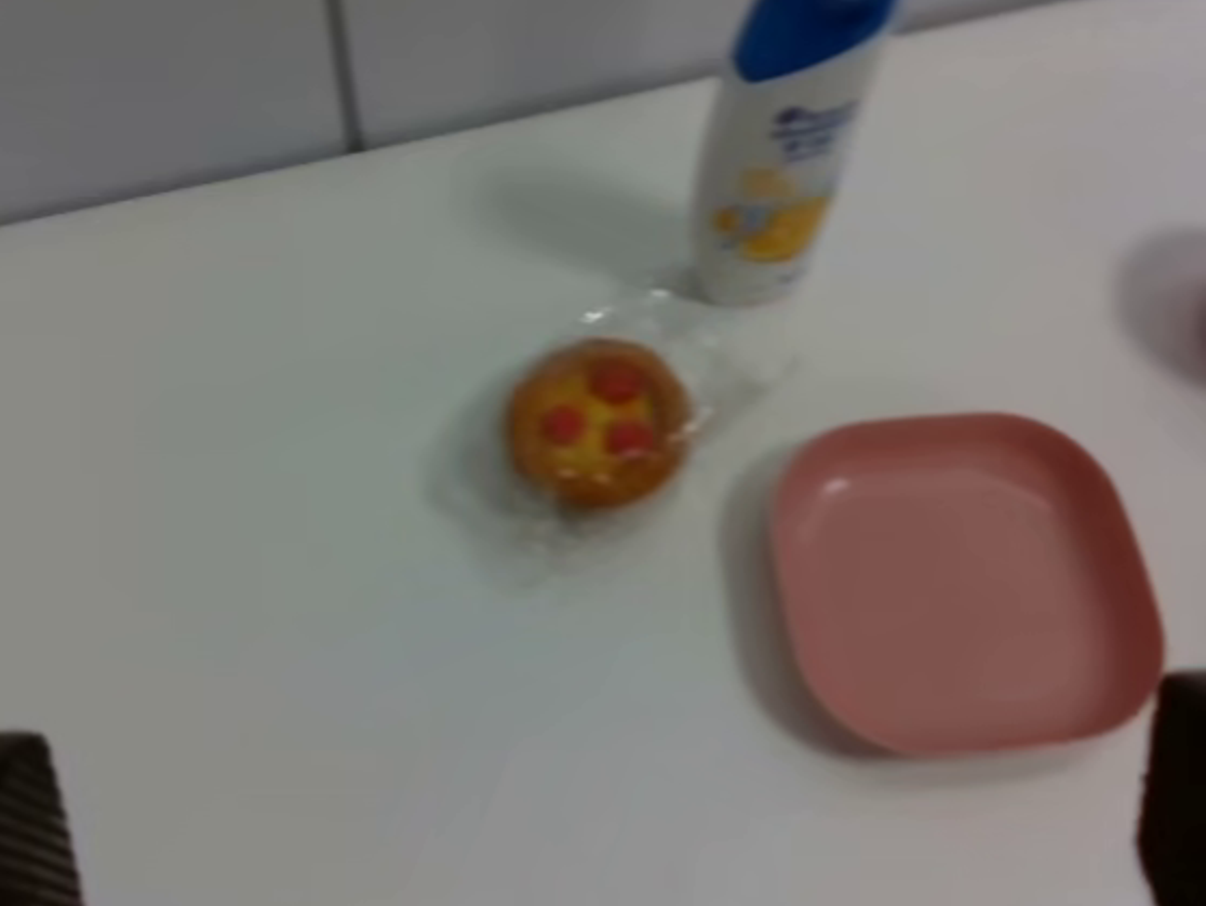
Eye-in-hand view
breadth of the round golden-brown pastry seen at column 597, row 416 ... 3 in
